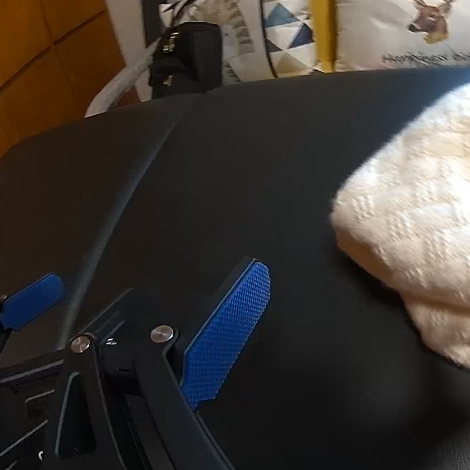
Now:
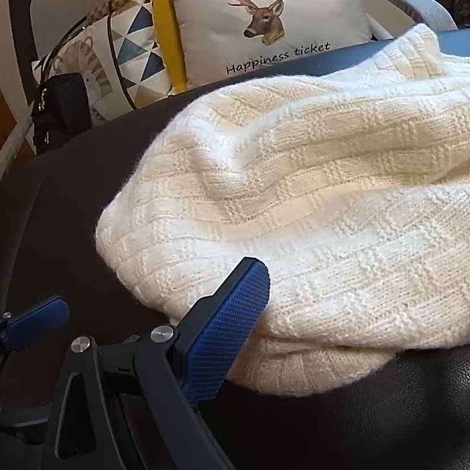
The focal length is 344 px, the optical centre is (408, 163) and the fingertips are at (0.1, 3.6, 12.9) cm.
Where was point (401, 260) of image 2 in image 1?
out of view
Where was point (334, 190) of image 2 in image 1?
out of view
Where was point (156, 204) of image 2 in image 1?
[450, 182]
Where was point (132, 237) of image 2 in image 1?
[419, 213]
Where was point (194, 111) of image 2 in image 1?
out of view
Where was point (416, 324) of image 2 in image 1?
out of view
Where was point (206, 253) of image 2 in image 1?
out of view
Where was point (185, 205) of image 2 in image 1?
out of view
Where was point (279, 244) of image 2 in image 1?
out of view
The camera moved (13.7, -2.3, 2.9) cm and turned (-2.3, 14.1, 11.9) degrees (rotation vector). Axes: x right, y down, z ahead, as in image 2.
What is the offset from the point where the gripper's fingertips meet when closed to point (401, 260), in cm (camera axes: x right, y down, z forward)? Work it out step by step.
In image 1: out of view, so can't triangulate
Depth by eye ≈ 16.8 cm
Right of the camera ≈ -0.4 cm
Down from the camera ≈ 4.9 cm
Offset = (right, down, depth) - fingertips = (-0.4, 4.9, 16.8) - (0.1, 3.6, 12.9) = (-0.5, 1.3, 3.9) cm
If I closed now, would that point be between the fingertips? no
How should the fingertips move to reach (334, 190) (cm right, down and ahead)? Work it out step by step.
In image 1: out of view, so can't triangulate
Depth by eye ≈ 22.8 cm
Right of the camera = (x - centre x) · depth / focal length = (334 - 408) · 22.8 / 344 = -4.9 cm
Down from the camera = (y - centre y) · depth / focal length = (190 - 163) · 22.8 / 344 = 1.8 cm
Offset = (right, down, depth) - fingertips = (-4.9, 1.8, 22.8) - (0.1, 3.6, 12.9) = (-5.0, -1.8, 9.9) cm
If I closed now, would that point be between the fingertips? no
